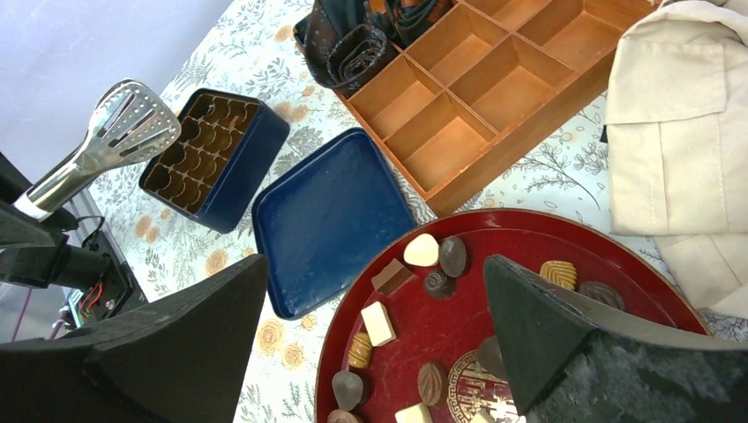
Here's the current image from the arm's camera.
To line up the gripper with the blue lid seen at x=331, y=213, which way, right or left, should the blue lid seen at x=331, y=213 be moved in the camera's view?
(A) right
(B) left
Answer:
A
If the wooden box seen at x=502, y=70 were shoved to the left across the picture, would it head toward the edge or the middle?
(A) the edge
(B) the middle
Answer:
B
